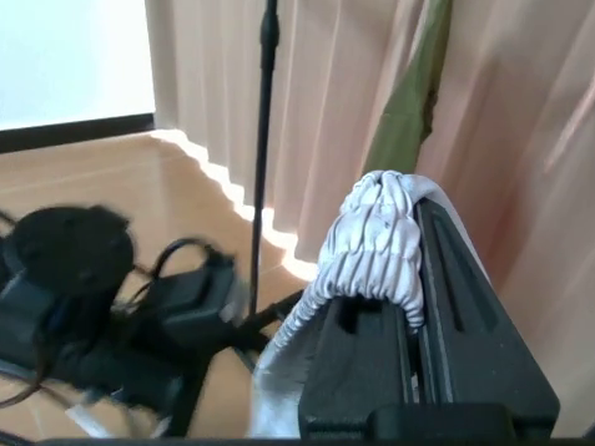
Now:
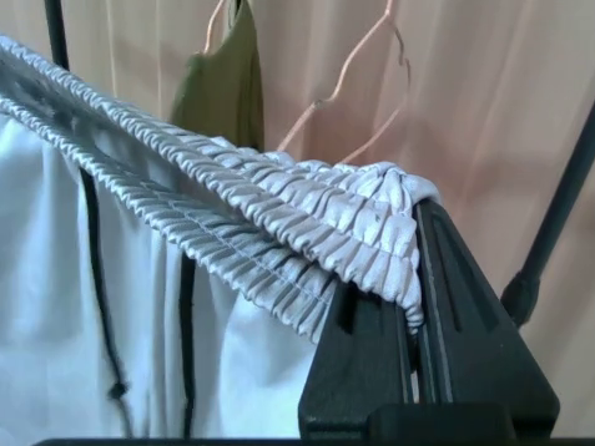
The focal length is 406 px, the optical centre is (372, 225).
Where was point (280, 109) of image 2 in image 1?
[455, 56]
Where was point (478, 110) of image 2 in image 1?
out of view
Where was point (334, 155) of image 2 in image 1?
[504, 111]
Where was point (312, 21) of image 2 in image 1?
out of view
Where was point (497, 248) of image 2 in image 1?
out of view
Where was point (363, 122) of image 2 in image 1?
[546, 80]
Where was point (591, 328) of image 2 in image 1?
out of view
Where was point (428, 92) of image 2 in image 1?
out of view
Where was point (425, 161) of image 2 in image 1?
out of view
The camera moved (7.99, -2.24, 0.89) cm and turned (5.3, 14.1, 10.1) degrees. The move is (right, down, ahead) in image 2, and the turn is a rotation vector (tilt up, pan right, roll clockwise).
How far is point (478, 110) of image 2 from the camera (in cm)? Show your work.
In image 1: out of view, so can't triangulate
Depth by eye ≈ 56.6 cm
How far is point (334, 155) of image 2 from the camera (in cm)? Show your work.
In image 1: (504, 111)
Lens distortion: small
Corrected for the turn = (504, 111) rotated by (-5.3, -14.1, -10.1) degrees = (381, 143)
Disparity in x = 381 - 334 = 47 px
Pixels from centre = 381 - 372 = 9 px
Depth = (focal length * move right - pixels from centre * move ahead) / disparity = (406 * 7.99 - 9 * 0.89) / 47 = (3243.94 - 8.01) / 47 = 3235.93 / 47 = 68.8 cm
